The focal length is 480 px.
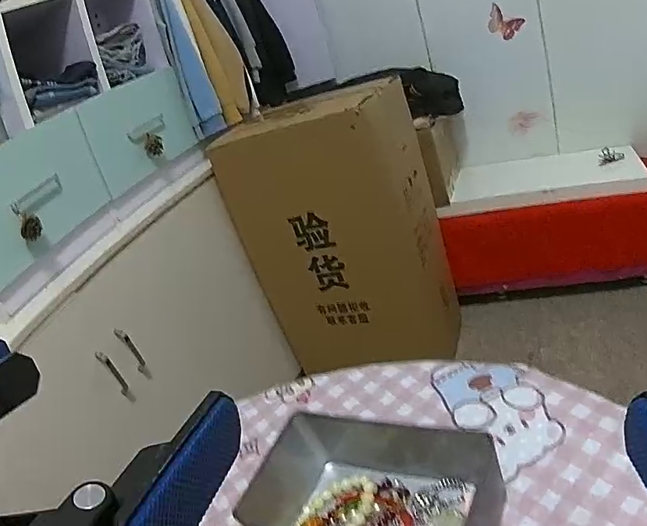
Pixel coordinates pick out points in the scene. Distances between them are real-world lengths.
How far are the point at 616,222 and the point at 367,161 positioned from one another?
0.775 metres

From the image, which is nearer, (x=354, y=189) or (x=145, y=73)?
(x=354, y=189)

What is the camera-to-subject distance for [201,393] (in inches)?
43.35

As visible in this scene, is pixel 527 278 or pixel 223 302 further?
pixel 527 278

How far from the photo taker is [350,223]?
1123 millimetres

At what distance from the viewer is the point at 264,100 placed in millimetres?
1472

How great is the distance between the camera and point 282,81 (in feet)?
4.955

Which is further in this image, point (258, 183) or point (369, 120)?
point (258, 183)

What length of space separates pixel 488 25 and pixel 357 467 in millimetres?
1474

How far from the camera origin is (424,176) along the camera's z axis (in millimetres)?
1306

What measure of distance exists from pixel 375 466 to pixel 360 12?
154.3cm

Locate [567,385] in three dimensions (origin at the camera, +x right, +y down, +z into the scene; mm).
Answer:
(183, 96, 328)

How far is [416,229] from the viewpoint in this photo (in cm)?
115.6

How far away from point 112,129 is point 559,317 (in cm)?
137.1

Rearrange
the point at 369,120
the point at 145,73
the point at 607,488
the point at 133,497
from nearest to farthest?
the point at 133,497 → the point at 607,488 → the point at 369,120 → the point at 145,73

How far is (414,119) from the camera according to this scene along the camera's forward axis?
52.97 inches

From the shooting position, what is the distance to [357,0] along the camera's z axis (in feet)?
4.845

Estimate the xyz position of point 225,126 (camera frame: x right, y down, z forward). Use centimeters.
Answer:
(-28.2, -37.4, 129.1)

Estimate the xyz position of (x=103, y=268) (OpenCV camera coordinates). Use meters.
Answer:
(-0.445, 0.012, 0.897)

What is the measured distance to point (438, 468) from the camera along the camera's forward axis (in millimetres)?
295

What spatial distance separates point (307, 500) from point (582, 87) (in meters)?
1.536

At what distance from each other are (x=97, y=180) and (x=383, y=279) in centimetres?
72.6

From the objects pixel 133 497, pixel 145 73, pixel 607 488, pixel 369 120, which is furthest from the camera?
pixel 145 73
